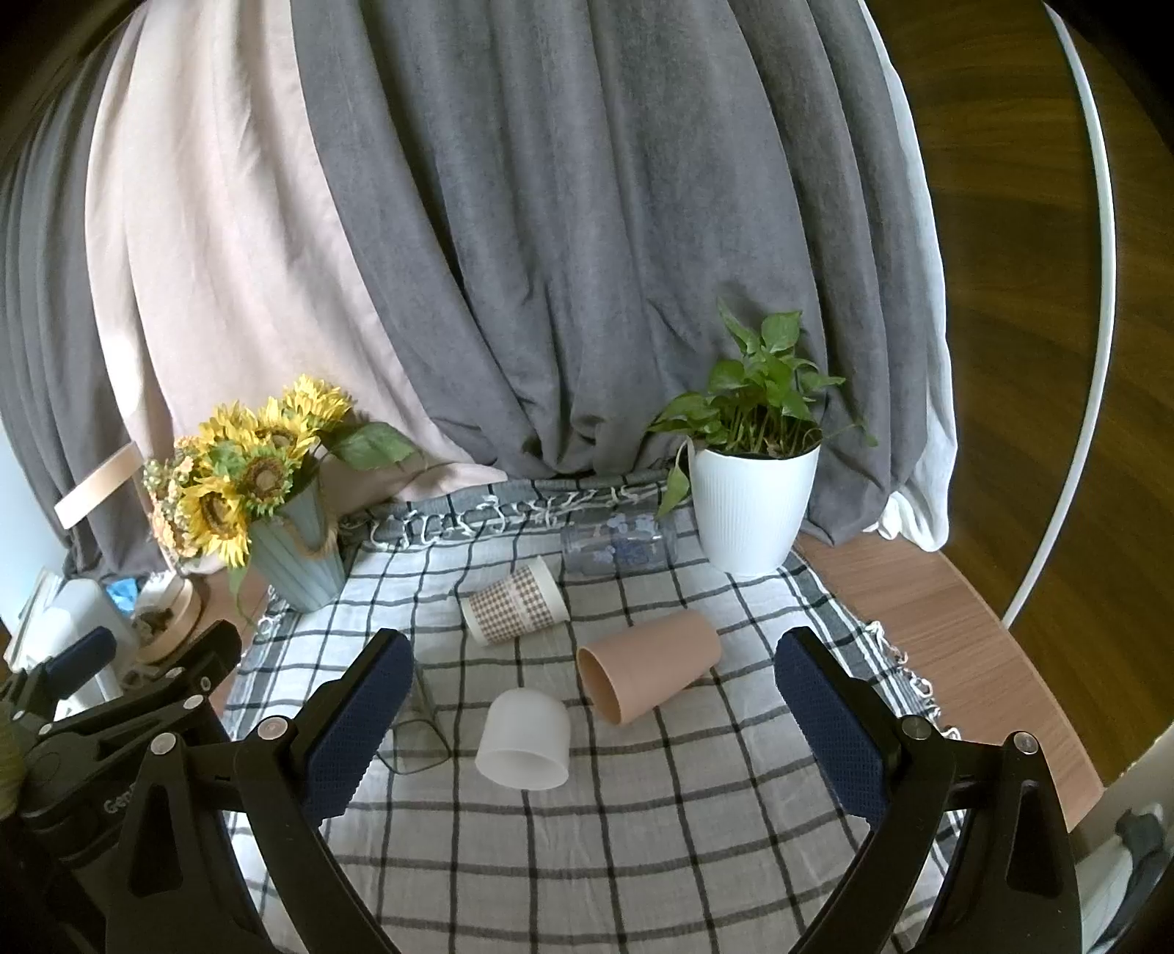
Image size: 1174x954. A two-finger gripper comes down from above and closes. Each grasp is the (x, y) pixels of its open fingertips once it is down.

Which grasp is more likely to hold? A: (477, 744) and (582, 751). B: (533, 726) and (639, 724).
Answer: A

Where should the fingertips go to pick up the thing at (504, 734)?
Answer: [[478, 735], [583, 738]]

